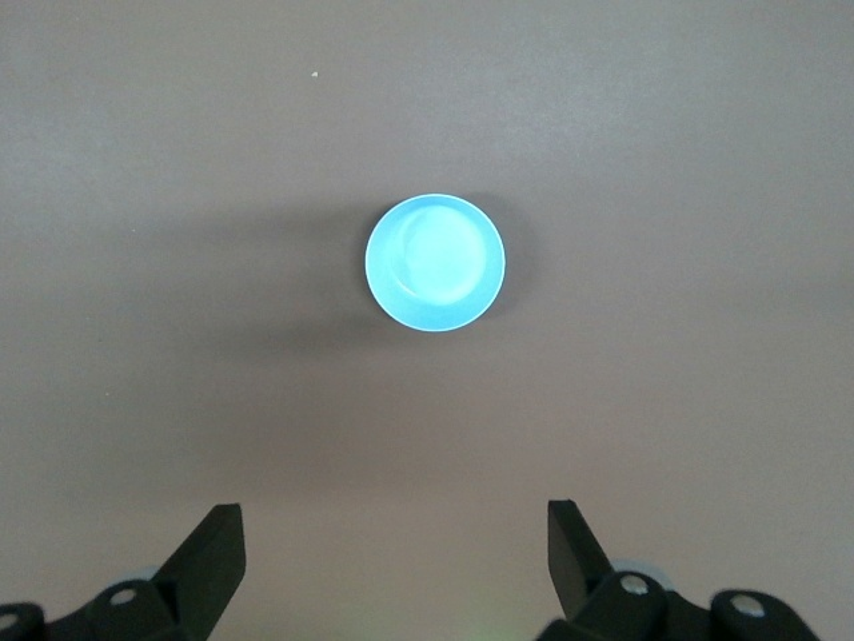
Hey, how wide's the blue bowl?
A. 211 millimeters B. 75 millimeters C. 125 millimeters D. 353 millimeters
Answer:
C
